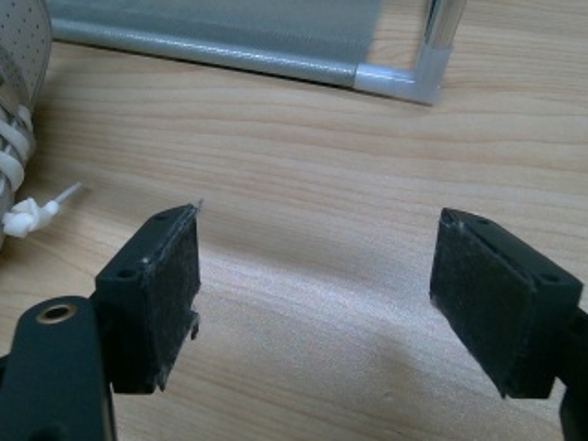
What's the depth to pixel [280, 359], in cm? 11.8 cm.
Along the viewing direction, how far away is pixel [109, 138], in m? 0.167 m.
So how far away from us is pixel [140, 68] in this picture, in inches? 7.5 in.
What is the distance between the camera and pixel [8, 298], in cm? 13.0 cm.
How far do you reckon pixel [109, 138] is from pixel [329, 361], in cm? 12.7 cm.
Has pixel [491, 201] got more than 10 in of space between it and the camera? No.
